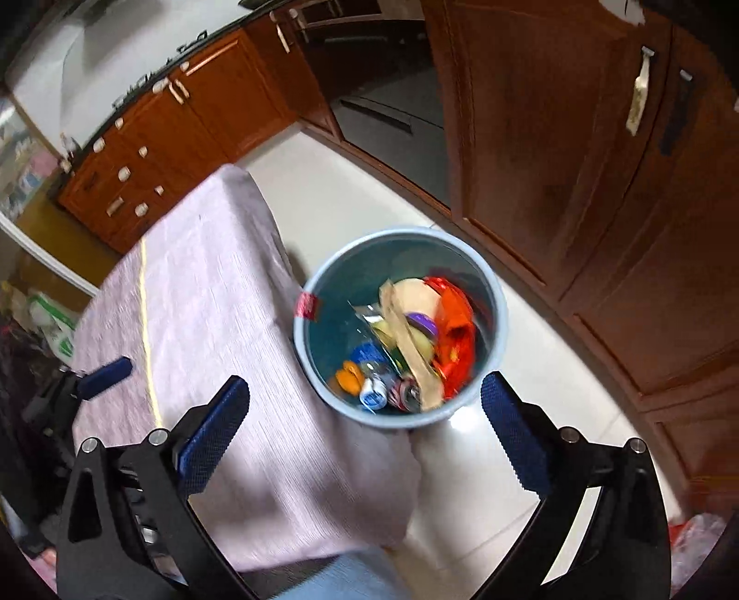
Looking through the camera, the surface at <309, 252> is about 967 millimeters away.
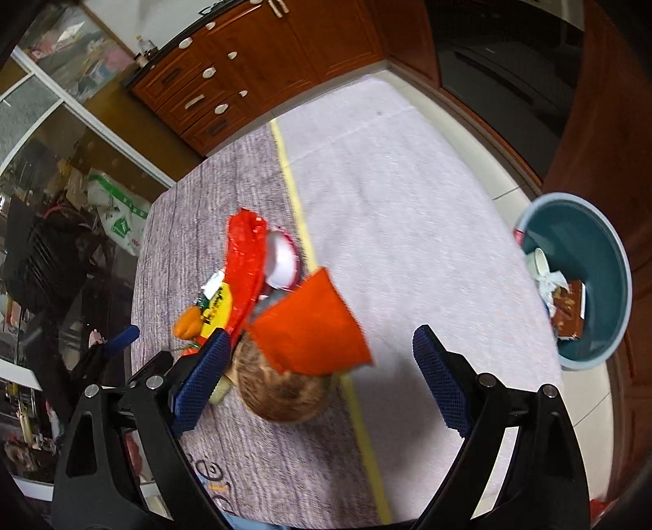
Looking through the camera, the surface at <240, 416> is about 228 millimeters away.
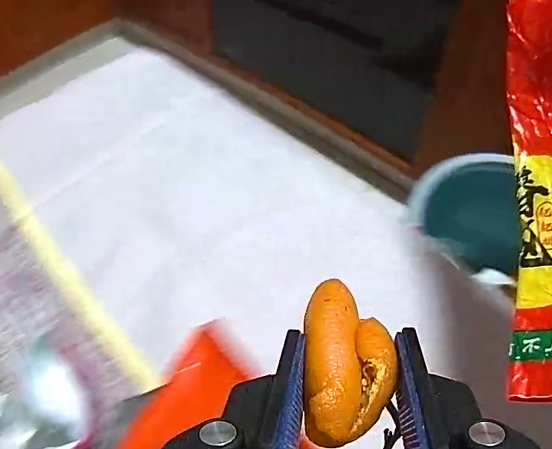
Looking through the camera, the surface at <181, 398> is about 183 millimeters away.
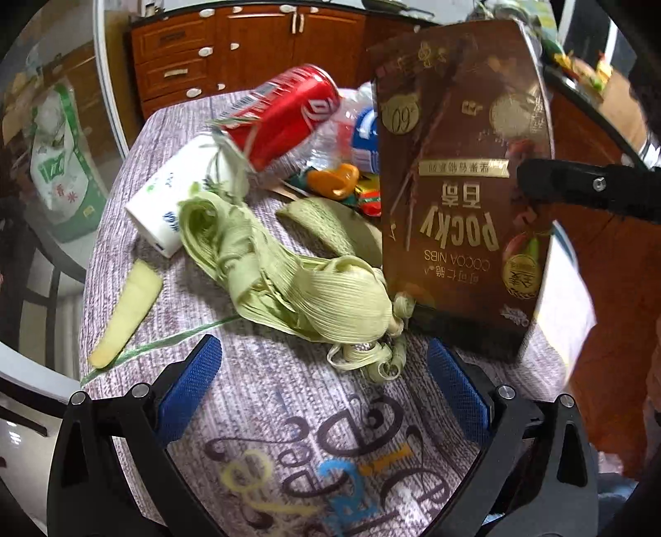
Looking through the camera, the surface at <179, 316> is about 149 millimeters away.
